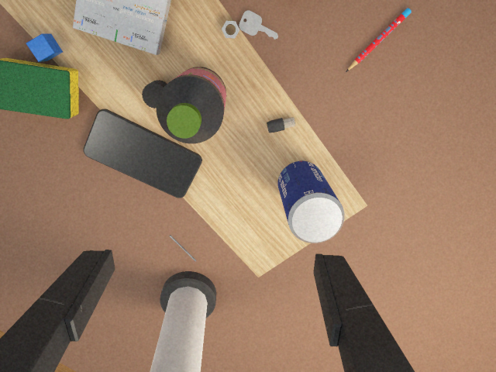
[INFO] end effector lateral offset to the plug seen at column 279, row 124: 4.9 centimetres right
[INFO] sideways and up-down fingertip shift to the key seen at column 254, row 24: 1.4 centimetres right, 4.3 centimetres up
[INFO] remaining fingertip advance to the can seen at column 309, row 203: 27.1 centimetres
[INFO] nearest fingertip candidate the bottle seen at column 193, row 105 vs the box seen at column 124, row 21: the bottle
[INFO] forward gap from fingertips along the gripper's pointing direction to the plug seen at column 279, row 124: 38.4 centimetres
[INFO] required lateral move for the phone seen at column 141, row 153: left
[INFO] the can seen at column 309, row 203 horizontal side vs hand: right
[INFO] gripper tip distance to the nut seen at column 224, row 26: 39.6 centimetres
